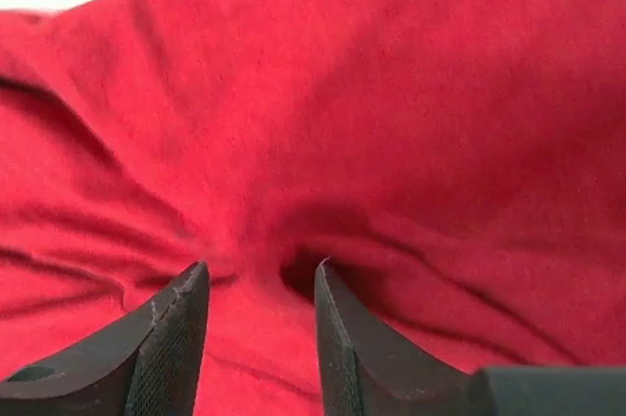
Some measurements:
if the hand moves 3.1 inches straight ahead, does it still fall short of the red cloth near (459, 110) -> no
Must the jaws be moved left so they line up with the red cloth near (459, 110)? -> no
